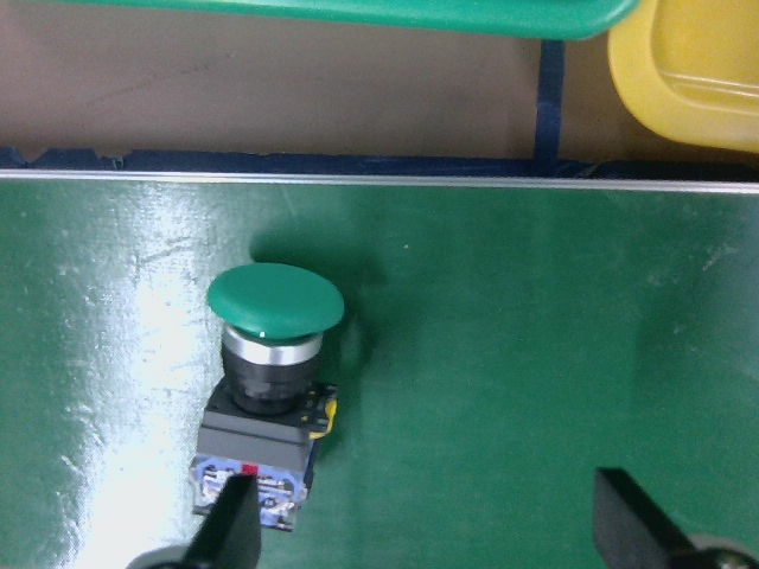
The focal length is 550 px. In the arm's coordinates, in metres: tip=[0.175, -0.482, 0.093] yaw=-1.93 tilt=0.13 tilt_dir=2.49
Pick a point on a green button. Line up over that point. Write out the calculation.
Green button: at (275, 355)
Going straight down, the gripper lands at: (419, 432)
Gap right in the image ≈ -0.042 m
Gap up in the image ≈ 0.038 m
Image right, in the arm's axes = (cos(yaw), sin(yaw)) = (cos(-1.93), sin(-1.93)) = (-0.352, -0.936)
Image up, in the arm's axes = (-sin(yaw), cos(yaw)) = (0.936, -0.352)
Move = gap right × image right + gap up × image up = -0.042 × (-0.352, -0.936) + 0.038 × (0.936, -0.352) = (0.050, 0.026) m
New position = tip + move = (0.175, -0.482) + (0.050, 0.026) = (0.225, -0.456) m
Distance to move = √(0.050² + 0.026²) = 0.056 m
Lined up already (within 0.02 m)? 0.056 ≥ 0.02, so no
